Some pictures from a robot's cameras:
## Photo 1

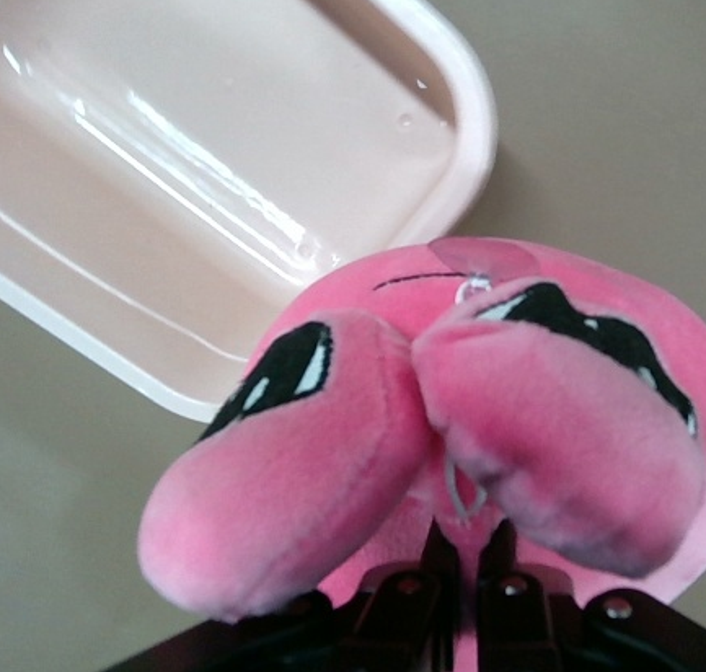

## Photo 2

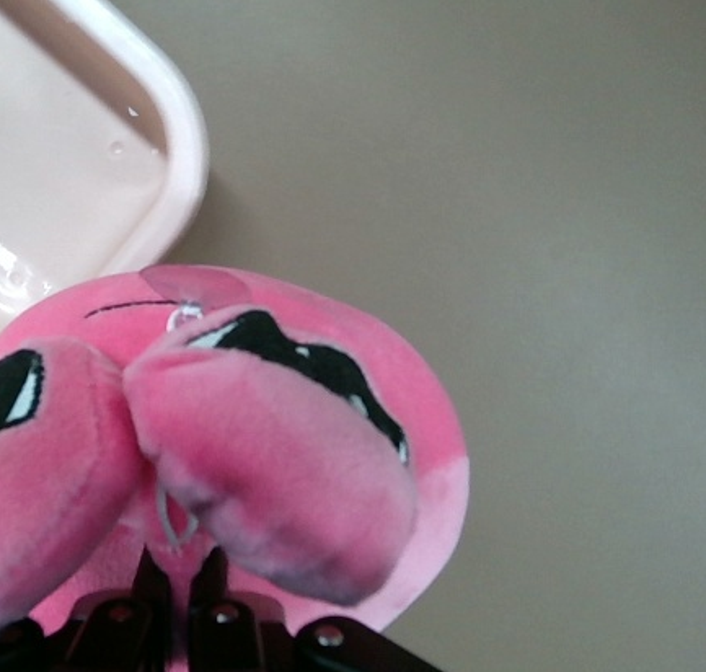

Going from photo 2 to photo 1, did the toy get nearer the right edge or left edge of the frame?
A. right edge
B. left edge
A
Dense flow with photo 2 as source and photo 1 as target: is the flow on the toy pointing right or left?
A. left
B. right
B
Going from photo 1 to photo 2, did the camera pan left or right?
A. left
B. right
B
